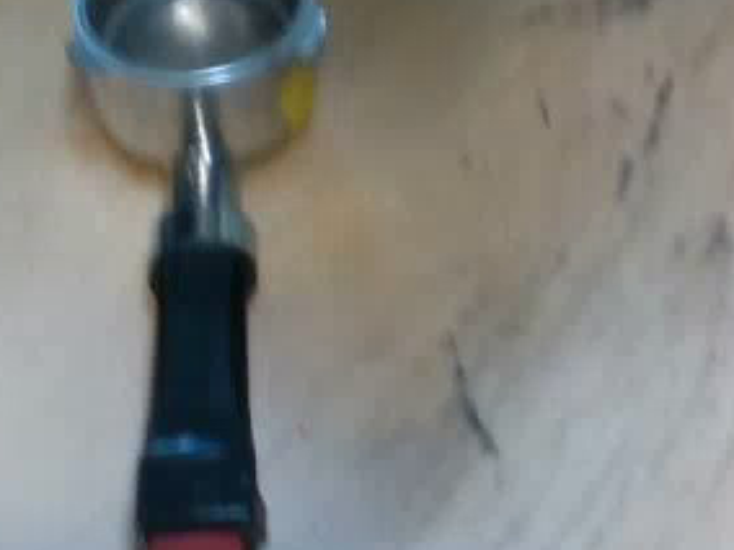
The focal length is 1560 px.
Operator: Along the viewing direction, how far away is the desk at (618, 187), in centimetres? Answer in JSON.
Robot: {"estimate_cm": 40.1}
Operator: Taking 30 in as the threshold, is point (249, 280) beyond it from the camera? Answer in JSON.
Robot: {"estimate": false}
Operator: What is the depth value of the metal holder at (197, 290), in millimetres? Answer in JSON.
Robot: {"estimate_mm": 352}
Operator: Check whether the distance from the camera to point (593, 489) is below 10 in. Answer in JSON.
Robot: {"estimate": false}
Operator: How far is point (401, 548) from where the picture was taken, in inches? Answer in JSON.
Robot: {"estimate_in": 13.7}
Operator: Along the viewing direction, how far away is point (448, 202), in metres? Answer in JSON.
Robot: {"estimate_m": 0.396}
